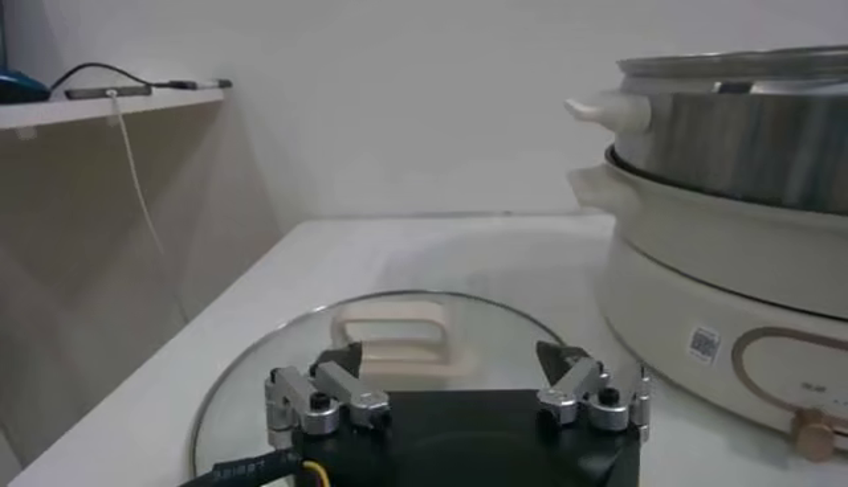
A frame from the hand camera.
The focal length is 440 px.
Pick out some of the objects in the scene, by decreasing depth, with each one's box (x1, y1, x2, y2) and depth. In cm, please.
white shelf: [0, 89, 224, 130]; 37.5 cm
glass pot lid: [189, 291, 563, 475]; 31.0 cm
white electric cooker: [566, 46, 848, 461]; 24.0 cm
stainless steel steamer pot: [566, 46, 848, 214]; 21.7 cm
glass pot lid: [619, 45, 848, 79]; 19.7 cm

